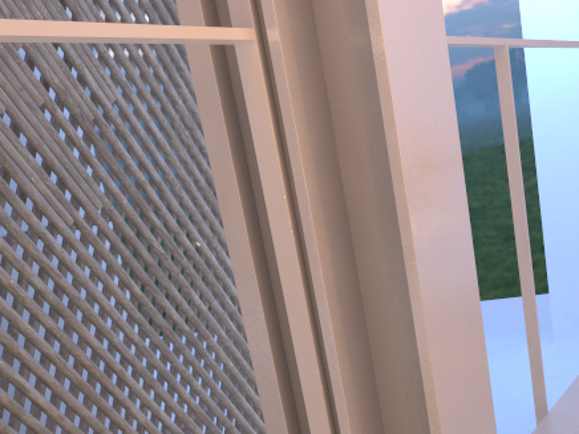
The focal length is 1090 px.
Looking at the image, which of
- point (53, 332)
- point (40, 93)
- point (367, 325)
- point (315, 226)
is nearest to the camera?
point (315, 226)

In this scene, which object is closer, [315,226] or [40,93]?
[315,226]

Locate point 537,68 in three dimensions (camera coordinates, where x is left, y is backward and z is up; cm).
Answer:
(-187, -890, 106)

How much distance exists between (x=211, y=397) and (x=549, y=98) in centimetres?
532

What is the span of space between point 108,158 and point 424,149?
117 inches

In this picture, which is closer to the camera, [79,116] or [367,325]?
[367,325]

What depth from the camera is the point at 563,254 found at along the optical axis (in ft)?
29.3

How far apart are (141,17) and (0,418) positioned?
173 cm

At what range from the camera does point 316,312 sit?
3.00 feet

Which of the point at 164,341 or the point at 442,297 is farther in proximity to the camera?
the point at 164,341

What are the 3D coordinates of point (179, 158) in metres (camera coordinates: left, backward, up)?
(0.40, -4.46, 0.19)

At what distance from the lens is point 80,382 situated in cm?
334

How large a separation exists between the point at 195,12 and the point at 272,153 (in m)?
0.11

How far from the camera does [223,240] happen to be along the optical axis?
456 cm

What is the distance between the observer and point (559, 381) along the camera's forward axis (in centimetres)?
767

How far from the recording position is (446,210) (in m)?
0.94

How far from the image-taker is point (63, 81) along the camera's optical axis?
11.9 feet

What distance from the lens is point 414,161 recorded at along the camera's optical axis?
2.90ft

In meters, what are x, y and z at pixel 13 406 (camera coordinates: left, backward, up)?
(0.74, -3.00, -0.50)

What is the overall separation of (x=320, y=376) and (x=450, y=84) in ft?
0.87

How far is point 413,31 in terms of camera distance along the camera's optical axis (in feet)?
3.00

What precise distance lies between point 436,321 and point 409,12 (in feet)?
0.74

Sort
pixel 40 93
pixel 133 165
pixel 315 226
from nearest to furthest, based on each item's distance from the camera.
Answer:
1. pixel 315 226
2. pixel 40 93
3. pixel 133 165
